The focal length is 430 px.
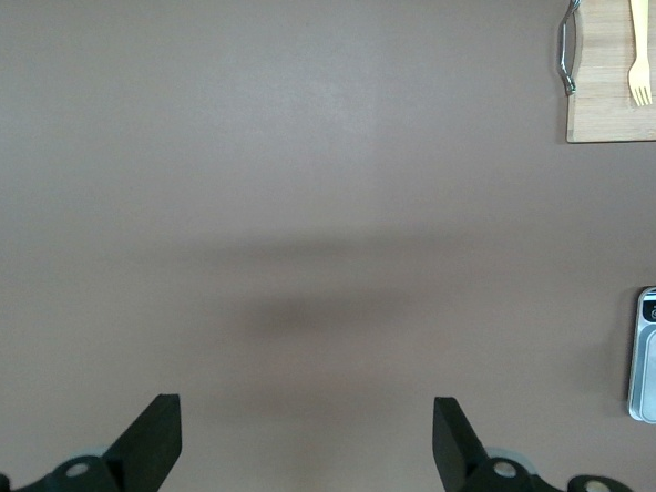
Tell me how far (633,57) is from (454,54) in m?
0.23

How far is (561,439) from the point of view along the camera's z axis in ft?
2.09

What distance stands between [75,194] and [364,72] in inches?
15.76

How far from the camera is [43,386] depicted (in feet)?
1.99

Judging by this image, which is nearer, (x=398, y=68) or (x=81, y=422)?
(x=398, y=68)

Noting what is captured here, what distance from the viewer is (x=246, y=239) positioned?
0.57m

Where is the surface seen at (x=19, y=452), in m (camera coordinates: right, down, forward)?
(-0.445, 0.298, 0.624)

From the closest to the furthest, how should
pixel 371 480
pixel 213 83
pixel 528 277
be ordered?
pixel 213 83 < pixel 528 277 < pixel 371 480

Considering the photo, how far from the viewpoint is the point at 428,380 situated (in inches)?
24.21

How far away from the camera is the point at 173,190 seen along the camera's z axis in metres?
0.56

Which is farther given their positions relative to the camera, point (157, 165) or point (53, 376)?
point (53, 376)

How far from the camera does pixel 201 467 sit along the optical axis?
63.5 cm

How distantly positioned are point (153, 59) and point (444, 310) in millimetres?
499

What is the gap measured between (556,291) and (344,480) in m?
0.42

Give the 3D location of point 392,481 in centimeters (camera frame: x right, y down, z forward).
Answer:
(9.8, 35.6, 64.6)

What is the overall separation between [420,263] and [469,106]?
212mm

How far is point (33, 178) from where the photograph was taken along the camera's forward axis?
1.807ft

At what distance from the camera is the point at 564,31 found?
52.8 cm

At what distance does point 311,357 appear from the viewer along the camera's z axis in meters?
0.60

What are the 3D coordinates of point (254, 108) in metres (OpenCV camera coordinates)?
(-0.092, -0.173, 0.540)

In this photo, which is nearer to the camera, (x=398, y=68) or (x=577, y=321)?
(x=398, y=68)

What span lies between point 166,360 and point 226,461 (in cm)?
17.8

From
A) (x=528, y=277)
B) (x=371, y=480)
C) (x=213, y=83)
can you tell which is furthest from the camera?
(x=371, y=480)
